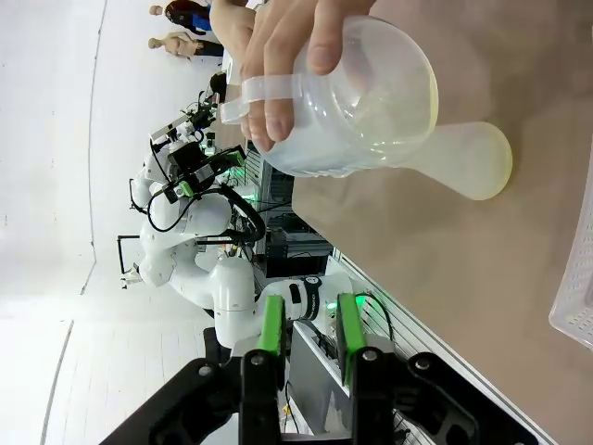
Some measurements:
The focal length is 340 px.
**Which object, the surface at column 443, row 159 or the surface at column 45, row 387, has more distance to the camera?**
The surface at column 45, row 387

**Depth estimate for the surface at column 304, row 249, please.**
2.23 meters

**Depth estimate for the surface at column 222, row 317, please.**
0.87 meters

